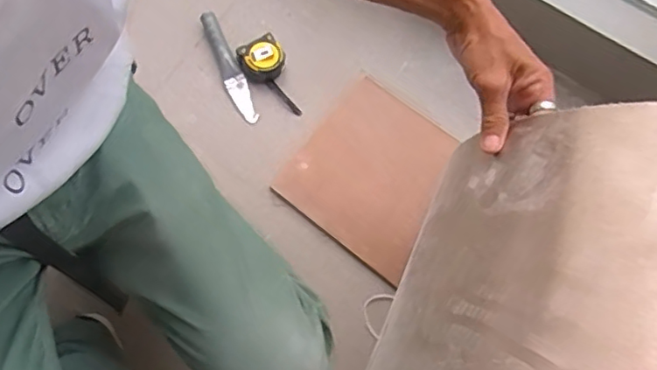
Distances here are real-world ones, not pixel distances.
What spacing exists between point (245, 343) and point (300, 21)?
62.7cm

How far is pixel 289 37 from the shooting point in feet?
3.146

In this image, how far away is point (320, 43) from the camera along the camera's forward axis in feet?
3.143

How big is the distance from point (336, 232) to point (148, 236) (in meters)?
0.406

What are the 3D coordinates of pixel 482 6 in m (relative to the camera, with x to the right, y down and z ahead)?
(0.128, -0.150, 0.492)

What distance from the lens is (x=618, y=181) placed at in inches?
15.92

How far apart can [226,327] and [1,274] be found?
0.196 metres

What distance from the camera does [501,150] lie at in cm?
50.6

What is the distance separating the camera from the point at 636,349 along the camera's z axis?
347 mm

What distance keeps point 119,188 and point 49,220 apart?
0.229ft

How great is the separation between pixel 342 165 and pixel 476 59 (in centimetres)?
40.5

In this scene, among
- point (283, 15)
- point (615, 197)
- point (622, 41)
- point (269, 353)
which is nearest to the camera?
point (615, 197)

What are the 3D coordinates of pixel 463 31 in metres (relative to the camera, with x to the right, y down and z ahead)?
(0.114, -0.132, 0.501)

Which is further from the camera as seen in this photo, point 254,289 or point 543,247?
point 254,289

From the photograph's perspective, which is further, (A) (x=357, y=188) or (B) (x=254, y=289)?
(A) (x=357, y=188)

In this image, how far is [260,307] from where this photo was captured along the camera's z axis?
1.693ft

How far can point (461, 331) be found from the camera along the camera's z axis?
0.426 metres

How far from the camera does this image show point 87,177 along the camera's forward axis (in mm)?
483

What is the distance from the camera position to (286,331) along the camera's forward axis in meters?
0.524

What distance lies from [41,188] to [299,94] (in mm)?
564

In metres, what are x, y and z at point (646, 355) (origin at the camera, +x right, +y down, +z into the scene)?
(0.183, 0.099, 0.343)

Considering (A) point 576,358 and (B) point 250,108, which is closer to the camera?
(A) point 576,358

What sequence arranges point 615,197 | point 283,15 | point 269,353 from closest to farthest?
1. point 615,197
2. point 269,353
3. point 283,15
